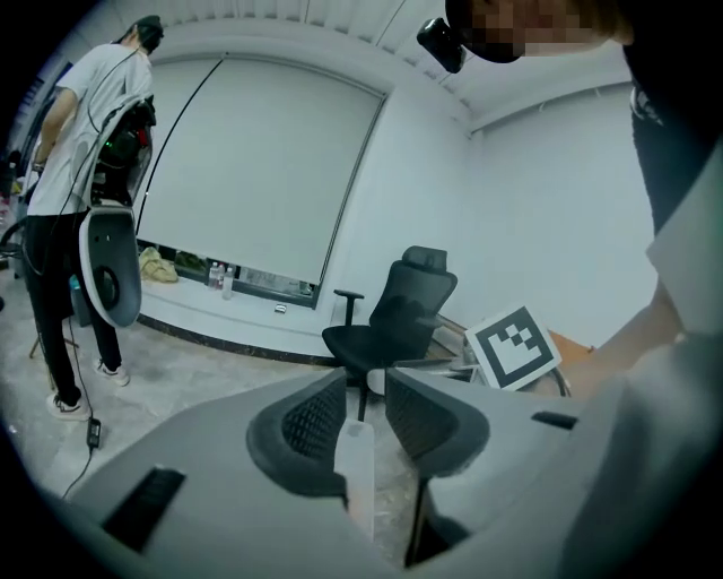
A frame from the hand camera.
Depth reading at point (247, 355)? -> 1058 millimeters
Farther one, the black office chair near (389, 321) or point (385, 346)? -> the black office chair near (389, 321)
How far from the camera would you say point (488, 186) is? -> 1195 millimeters
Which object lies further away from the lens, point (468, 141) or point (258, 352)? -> point (468, 141)
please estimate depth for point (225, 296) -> 1002 millimeters
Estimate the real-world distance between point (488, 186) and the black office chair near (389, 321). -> 1482 millimeters
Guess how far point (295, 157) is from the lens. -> 1050 millimeters
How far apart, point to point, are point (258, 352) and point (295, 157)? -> 1464 millimeters
